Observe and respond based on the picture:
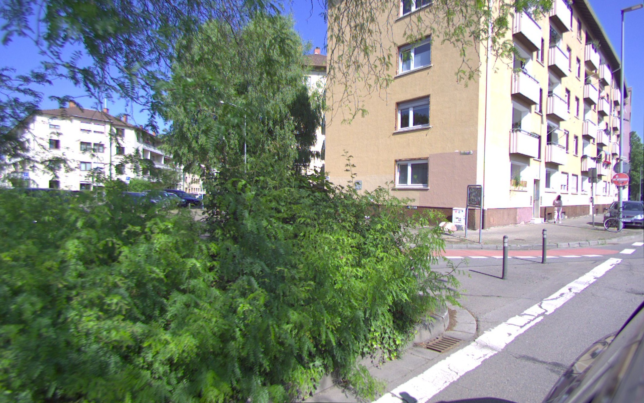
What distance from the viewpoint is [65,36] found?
1.38 m

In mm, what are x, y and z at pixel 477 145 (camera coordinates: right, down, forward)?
(6668, -2102, 13857)

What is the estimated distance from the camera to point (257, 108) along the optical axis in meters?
2.28

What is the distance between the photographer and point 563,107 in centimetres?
2049

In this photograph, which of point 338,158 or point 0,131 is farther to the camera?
point 338,158

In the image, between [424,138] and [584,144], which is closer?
[424,138]

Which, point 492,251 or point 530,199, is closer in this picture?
point 492,251

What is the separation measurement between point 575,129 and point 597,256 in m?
19.8

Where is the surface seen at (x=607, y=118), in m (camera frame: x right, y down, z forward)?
(27.97, -7.31, 32.13)

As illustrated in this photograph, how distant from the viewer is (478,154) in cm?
1385

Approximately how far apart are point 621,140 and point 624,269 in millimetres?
47944

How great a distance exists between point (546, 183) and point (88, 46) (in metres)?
23.5

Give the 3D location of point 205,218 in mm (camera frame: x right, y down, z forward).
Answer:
(-1349, 245, 3996)

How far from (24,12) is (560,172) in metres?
26.5

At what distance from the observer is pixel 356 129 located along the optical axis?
62.5ft

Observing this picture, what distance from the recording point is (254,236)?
12.1ft

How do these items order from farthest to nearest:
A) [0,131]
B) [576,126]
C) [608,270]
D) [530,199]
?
[576,126]
[530,199]
[0,131]
[608,270]

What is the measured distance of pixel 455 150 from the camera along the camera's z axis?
14564mm

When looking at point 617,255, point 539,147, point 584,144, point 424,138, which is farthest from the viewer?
point 584,144

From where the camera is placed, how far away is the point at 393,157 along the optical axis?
1704 centimetres

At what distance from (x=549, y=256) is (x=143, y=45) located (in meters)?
10.5

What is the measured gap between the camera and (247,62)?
145cm

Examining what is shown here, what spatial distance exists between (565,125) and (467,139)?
1324 cm
